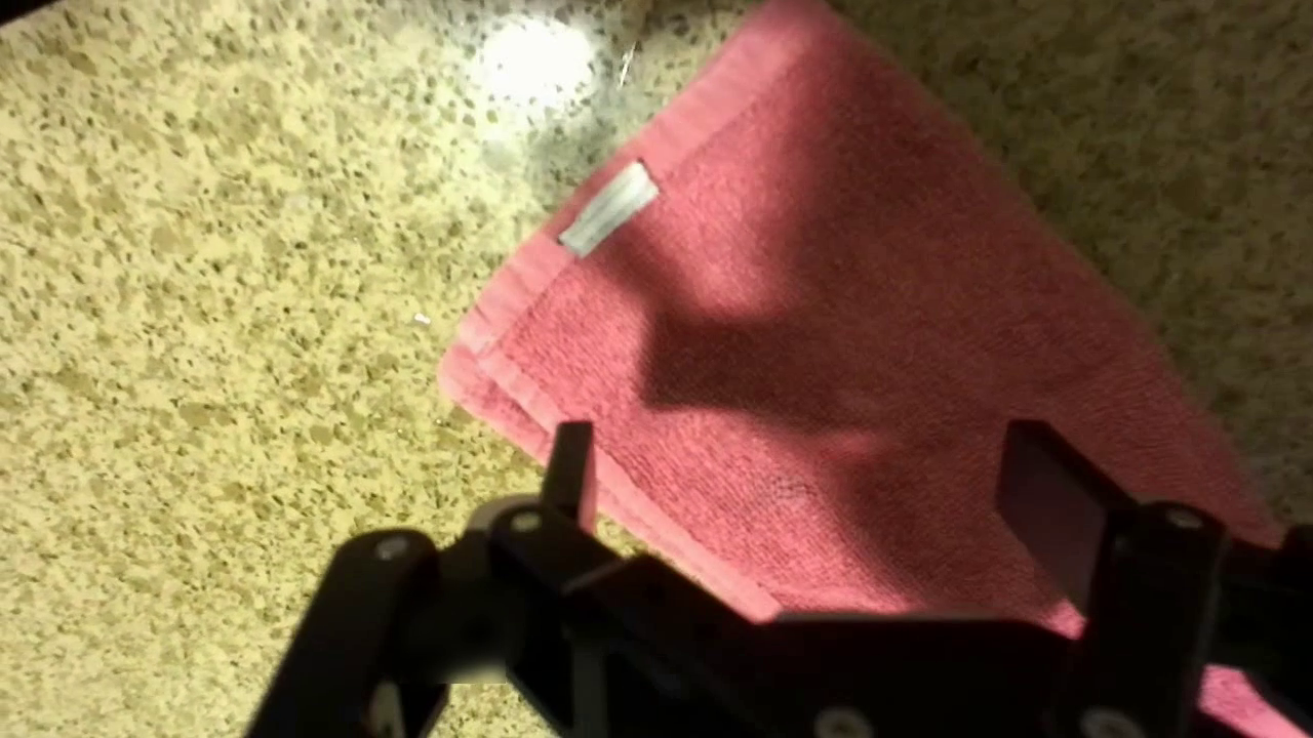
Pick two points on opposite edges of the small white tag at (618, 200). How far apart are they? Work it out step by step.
True size ≈ 3.0 cm
Edges: (564, 246), (649, 175)
Size in pixels = √((649 - 564)² + (246 - 175)²) = 111 px
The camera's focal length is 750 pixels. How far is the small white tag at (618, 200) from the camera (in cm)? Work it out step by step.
Distance = focal length × true size / size in pixels = 750 × 3.0 / 111 = 20.3 cm
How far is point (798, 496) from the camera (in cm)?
22.3
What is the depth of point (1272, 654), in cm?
11.3
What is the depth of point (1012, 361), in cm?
20.1
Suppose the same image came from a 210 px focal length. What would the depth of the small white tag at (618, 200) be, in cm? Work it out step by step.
Distance = focal length × true size / size in pixels = 210 × 3.0 / 111 = 5.7 cm
